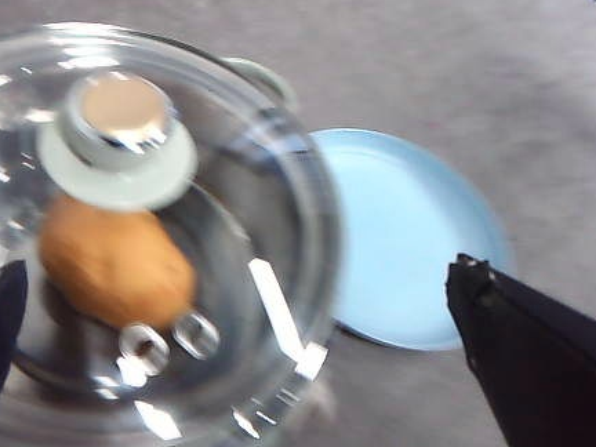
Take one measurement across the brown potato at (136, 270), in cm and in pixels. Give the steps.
Real size ≈ 9.1 cm
Edge pixels: (39, 252), (196, 282)
Apparent size = √((196 − 39)² + (282 − 252)²) = 160 px
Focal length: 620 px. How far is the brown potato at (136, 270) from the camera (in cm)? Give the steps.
Distance from the camera = focal length × real size / apparent size = 620 × 9.1 / 160 = 35.3 cm
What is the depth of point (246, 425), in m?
0.269
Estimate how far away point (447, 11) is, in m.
0.766
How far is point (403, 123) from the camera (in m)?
0.612
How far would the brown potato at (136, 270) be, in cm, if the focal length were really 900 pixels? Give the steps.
Distance from the camera = focal length × real size / apparent size = 900 × 9.1 / 160 = 51.2 cm
